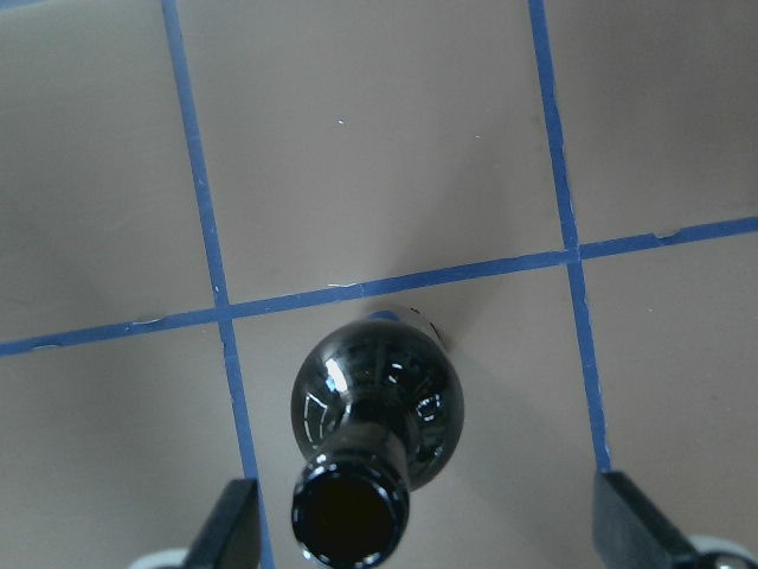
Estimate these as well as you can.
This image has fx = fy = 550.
Query: Give the sideways, vertical and forward/back distances from the fingertips to the bottle. Answer in cm. Format: JSON Count right and down and forward as positive.
Result: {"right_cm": -1.4, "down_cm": -1.5, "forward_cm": 3.7}
